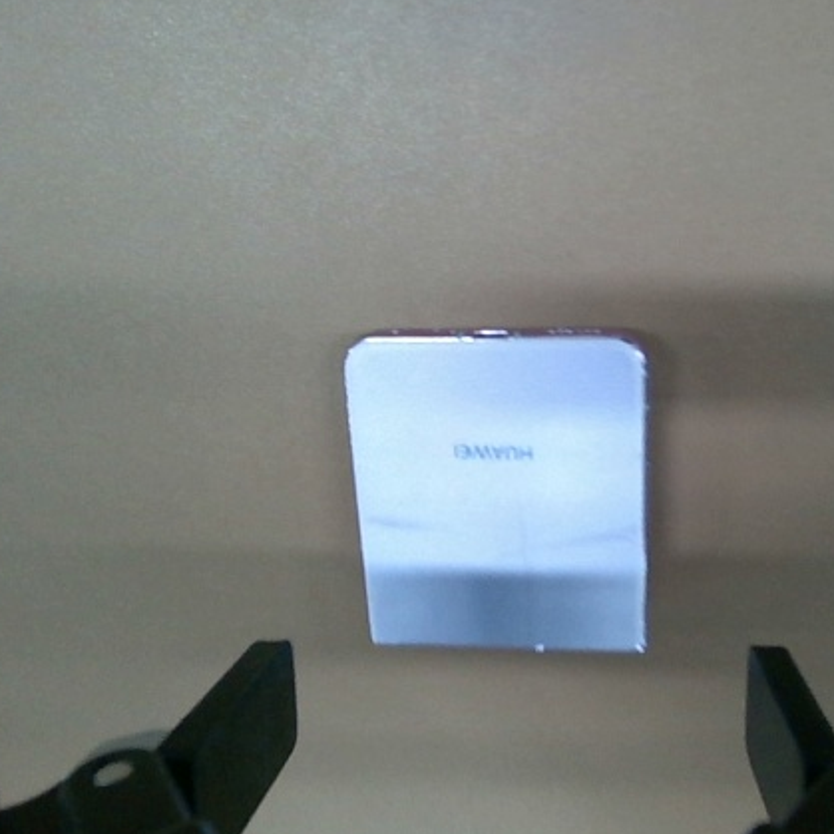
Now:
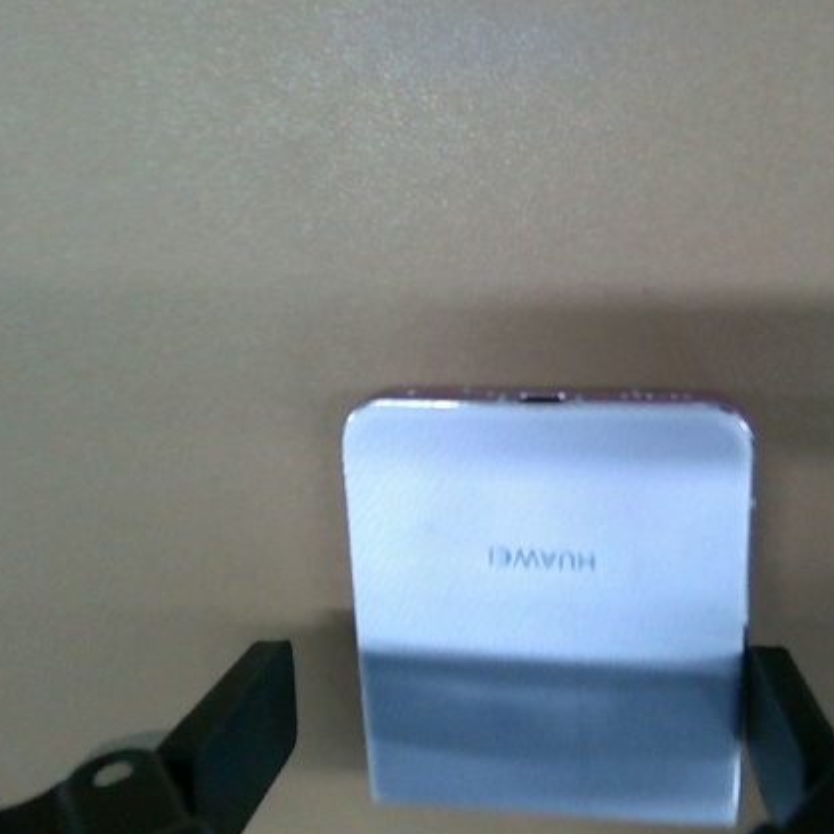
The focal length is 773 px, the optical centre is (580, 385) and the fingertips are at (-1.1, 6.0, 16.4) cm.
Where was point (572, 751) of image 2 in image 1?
[521, 600]
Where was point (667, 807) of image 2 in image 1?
[593, 639]
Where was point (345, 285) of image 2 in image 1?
[342, 253]
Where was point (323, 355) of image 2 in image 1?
[327, 306]
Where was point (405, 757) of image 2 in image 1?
[397, 612]
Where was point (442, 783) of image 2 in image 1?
[426, 630]
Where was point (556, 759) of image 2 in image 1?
[509, 608]
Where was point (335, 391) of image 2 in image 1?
[337, 334]
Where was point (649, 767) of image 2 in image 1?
[578, 610]
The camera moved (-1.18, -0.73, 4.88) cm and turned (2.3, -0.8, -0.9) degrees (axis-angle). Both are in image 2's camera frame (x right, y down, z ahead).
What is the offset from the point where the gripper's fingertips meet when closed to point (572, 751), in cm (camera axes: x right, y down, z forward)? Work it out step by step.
Same point in image 1: (521, 600)
Lens distortion: small
Corrected for the turn = (521, 600) rotated by (-2.3, 0.8, 0.9) degrees = (528, 633)
Disparity in y = 633 - 751 = -118 px
Pixels from centre = 633 - 385 = 248 px
Depth = (focal length * move down - pixels from centre * move ahead) / disparity = (773 * (-0.73) - 248 * 4.88) / (-118) = (-564.29 - 1210.24) / (-118) = -1774.53 / (-118) = 15.0 cm
Right of the camera = (x - centre x) * depth / focal length = (572 - 580) * 15.0 / 773 = -0.2 cm
Down from the camera = (y - centre y) * depth / focal length = (751 - 385) * 15.0 / 773 = 7.1 cm
Offset = (right, down, depth) - fingertips = (-0.2, 7.1, 15.0) - (-1.1, 6.0, 16.4) = (0.9, 1.1, -1.4) cm
If I closed now, would that point be between the fingertips? maybe
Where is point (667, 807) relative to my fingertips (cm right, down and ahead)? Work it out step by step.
Same point in image 1: (593, 639)
Lens distortion: small
Corrected for the turn = (593, 639) rotated by (-2.3, 0.8, 0.9) degrees = (600, 674)
Disparity in y = 674 - 807 = -133 px
Pixels from centre = 674 - 385 = 289 px
Depth = (focal length * move down - pixels from centre * move ahead) / disparity = (773 * (-0.73) - 289 * 4.88) / (-133) = (-564.29 - 1410.32) / (-133) = -1974.61 / (-133) = 14.8 cm
Right of the camera = (x - centre x) * depth / focal length = (667 - 580) * 14.8 / 773 = 1.7 cm
Down from the camera = (y - centre y) * depth / focal length = (807 - 385) * 14.8 / 773 = 8.1 cm
Offset = (right, down, depth) - fingertips = (1.7, 8.1, 14.8) - (-1.1, 6.0, 16.4) = (2.8, 2.1, -1.6) cm
If I closed now, would that point be between the fingertips? no
